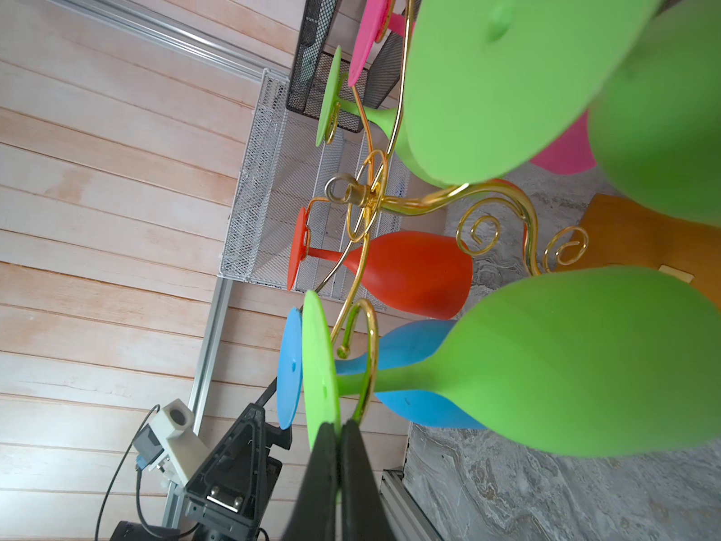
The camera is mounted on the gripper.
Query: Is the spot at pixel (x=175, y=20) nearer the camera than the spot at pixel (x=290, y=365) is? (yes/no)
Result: no
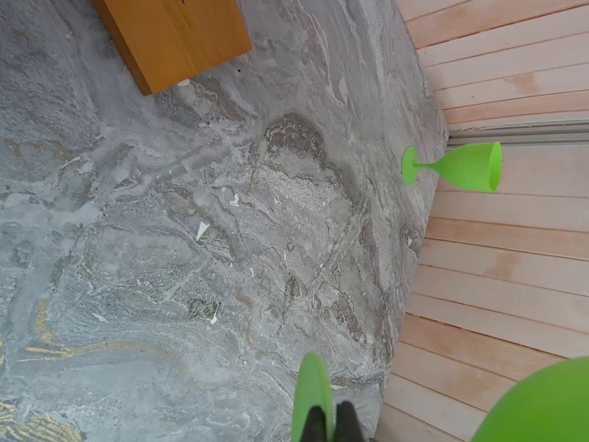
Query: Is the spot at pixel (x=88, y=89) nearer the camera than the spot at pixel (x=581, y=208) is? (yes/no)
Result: yes
